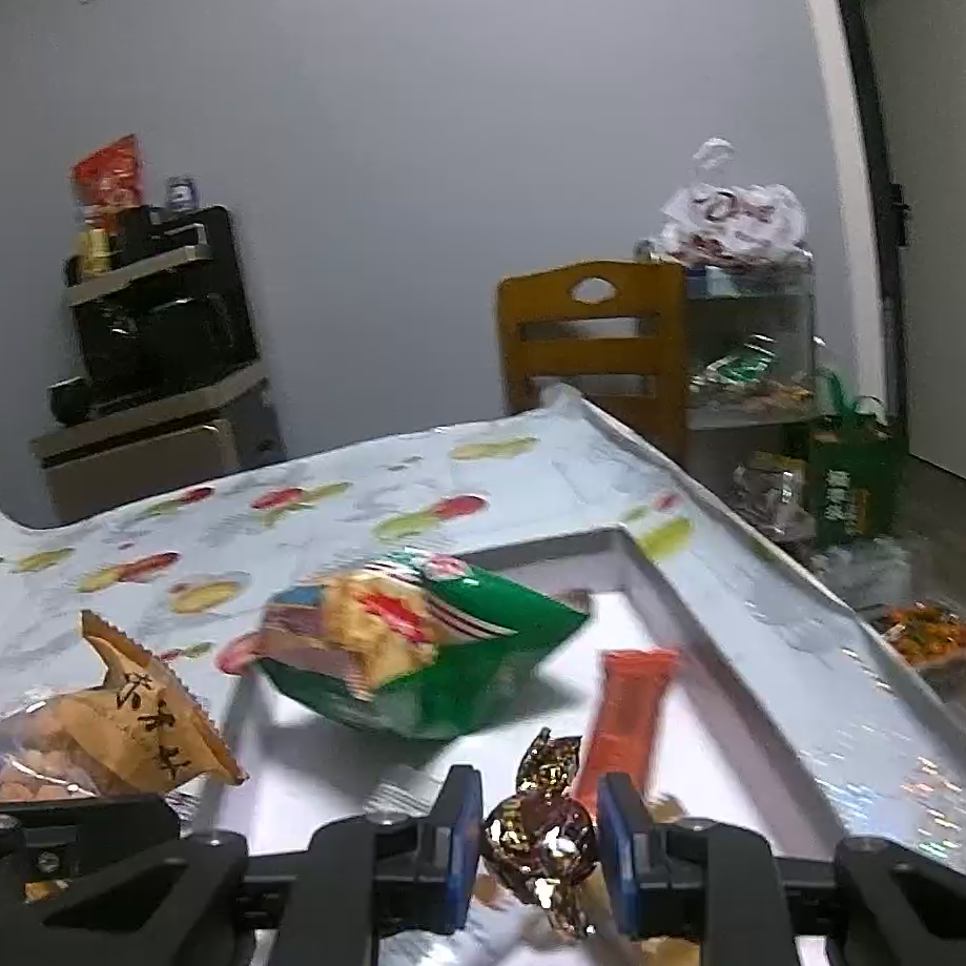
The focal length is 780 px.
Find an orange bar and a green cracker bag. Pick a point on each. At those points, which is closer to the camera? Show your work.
Orange bar: at (633, 678), depth ≈ 32.3 cm
Green cracker bag: at (411, 640), depth ≈ 29.3 cm
Depths: 29.3 < 32.3
Closer to the camera: green cracker bag
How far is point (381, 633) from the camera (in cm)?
28.3
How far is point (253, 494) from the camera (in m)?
0.785
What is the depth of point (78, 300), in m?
1.345
